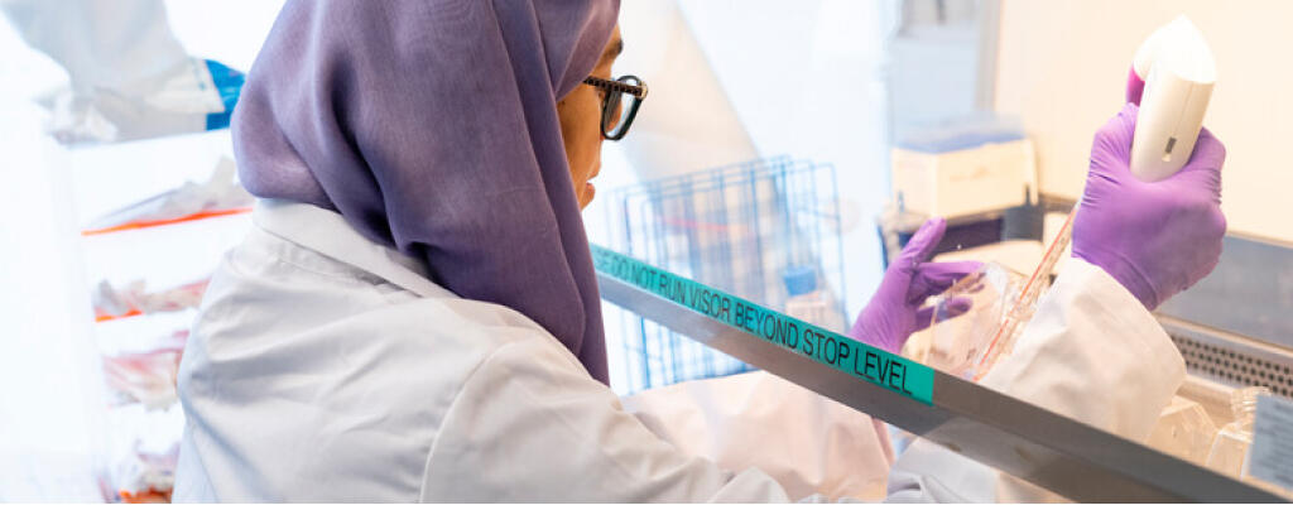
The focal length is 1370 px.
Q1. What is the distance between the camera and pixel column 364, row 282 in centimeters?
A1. 130 centimetres

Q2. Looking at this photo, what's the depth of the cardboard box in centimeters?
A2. 183 centimetres

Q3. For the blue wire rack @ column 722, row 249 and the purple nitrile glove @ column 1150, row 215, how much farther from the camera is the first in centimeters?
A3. 65 centimetres

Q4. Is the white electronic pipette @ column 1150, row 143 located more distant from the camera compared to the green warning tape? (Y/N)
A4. N

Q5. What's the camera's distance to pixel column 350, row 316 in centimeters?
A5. 127 centimetres

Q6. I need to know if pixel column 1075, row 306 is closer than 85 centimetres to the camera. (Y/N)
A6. N

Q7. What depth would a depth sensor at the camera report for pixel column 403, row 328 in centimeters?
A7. 123 centimetres

